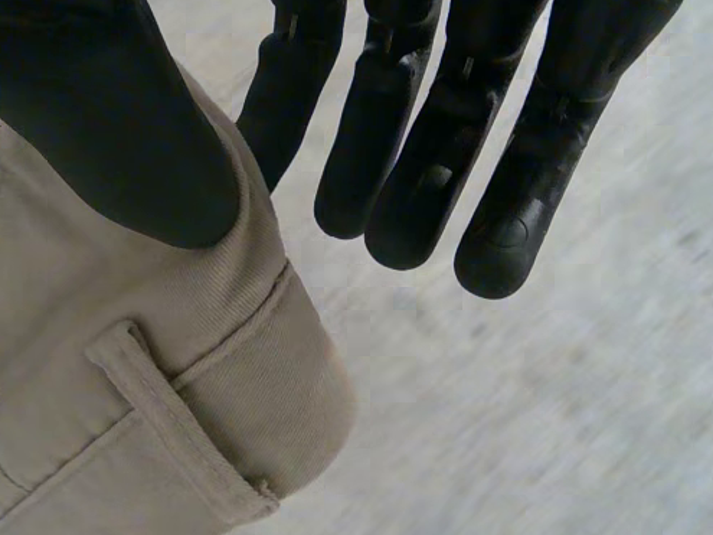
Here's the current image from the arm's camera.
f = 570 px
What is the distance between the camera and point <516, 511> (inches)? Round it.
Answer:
Approx. 22 in.
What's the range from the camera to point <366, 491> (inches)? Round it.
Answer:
Approx. 21 in.
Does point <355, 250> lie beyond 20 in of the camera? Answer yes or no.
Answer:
Yes.
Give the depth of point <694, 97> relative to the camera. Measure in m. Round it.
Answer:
Approx. 0.70 m.
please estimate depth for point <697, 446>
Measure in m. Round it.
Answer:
Approx. 0.59 m.
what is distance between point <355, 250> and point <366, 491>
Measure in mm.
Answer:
Approx. 240 mm.
